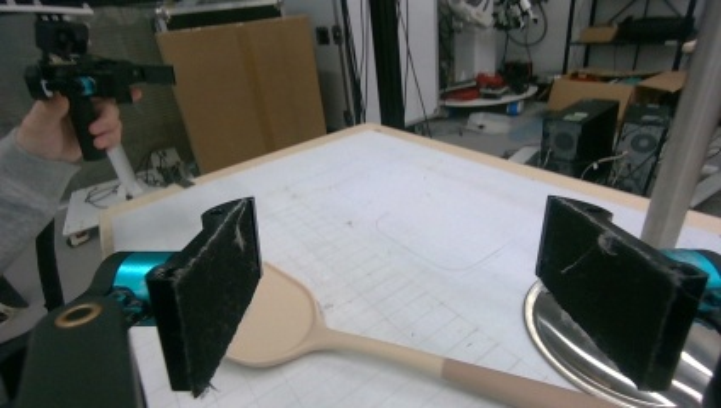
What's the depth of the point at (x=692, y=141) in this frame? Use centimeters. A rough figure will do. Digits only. 20
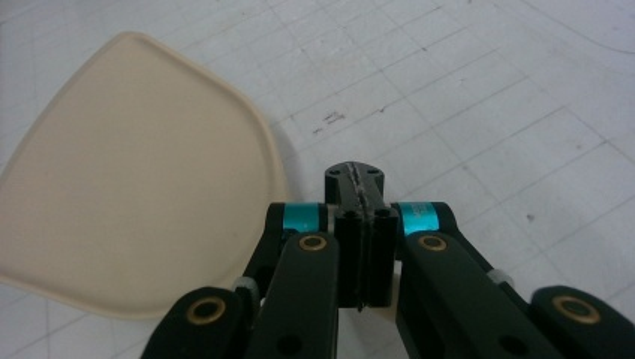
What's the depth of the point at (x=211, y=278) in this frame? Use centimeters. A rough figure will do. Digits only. 10
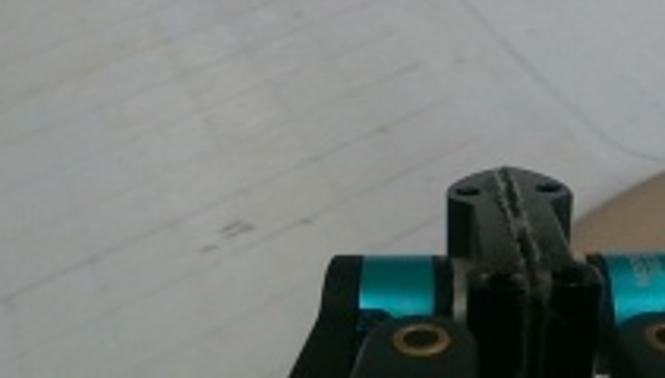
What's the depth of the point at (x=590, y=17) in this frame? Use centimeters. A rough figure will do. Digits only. 24
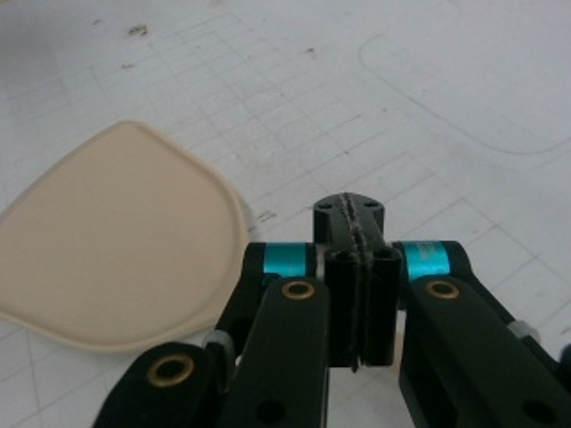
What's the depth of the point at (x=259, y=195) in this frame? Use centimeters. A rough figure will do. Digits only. 19
